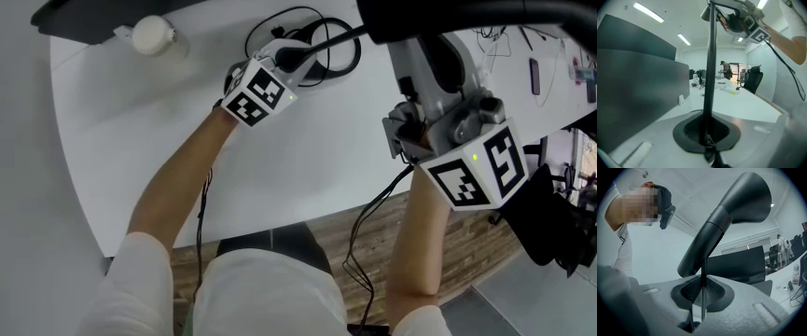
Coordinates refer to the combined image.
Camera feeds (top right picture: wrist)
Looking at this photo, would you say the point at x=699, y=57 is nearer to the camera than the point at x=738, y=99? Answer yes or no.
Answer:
no
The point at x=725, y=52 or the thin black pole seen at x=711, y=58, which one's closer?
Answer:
the thin black pole seen at x=711, y=58
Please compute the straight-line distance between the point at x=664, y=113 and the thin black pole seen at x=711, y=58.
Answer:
1.0 feet
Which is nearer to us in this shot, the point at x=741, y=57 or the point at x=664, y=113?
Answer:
the point at x=664, y=113
